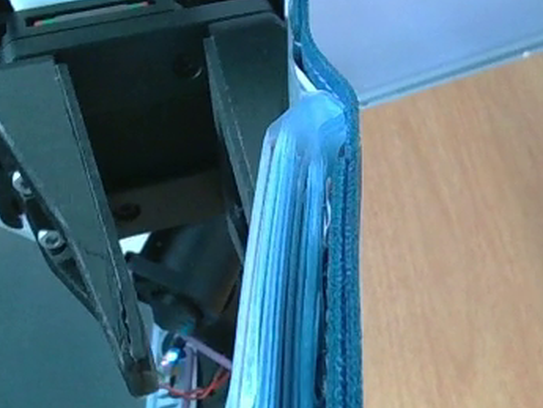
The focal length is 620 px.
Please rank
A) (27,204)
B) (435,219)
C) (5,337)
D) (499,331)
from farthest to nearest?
(5,337) > (435,219) > (499,331) > (27,204)

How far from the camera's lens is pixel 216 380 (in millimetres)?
502

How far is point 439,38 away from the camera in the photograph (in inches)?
27.55

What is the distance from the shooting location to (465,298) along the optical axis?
1.603 ft

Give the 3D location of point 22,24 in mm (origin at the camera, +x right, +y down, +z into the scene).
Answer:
(-62, -44, 158)

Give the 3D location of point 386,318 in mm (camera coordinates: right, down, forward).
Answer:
(95, 95, 503)

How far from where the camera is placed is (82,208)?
12.9 centimetres

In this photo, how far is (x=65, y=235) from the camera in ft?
0.420

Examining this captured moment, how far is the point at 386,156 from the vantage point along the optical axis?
2.009 ft

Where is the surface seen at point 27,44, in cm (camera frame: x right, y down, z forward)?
(-5.8, -3.7, 15.0)

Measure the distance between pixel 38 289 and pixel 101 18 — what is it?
0.579m

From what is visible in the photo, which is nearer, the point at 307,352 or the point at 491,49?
the point at 307,352

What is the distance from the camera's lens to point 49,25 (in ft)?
0.516

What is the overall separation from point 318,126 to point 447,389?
407 mm

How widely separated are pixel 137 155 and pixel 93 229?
5.5 cm

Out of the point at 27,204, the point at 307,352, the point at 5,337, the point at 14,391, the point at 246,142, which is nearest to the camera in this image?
the point at 307,352

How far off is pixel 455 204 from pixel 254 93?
0.435 meters

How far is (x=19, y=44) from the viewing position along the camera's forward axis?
0.494 feet

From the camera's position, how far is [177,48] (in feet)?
0.521

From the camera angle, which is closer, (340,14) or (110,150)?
(110,150)

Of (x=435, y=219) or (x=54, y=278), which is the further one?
(x=54, y=278)

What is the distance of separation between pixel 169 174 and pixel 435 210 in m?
0.405

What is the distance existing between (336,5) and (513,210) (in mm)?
291
